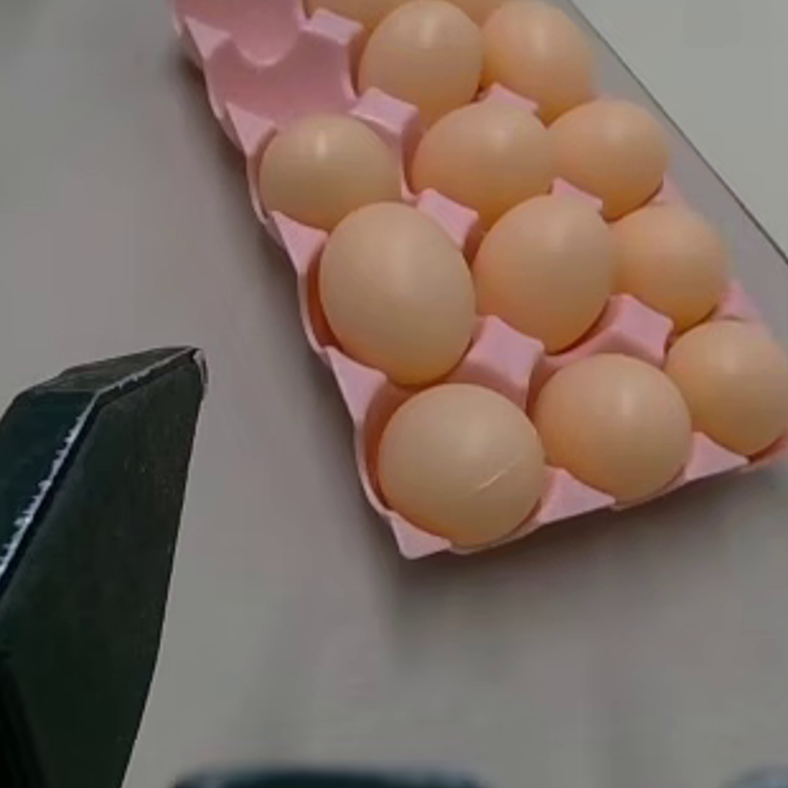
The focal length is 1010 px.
the egg at (456, 458) width across: 0.04 m
measured depth of the egg at (456, 458): 0.23 m
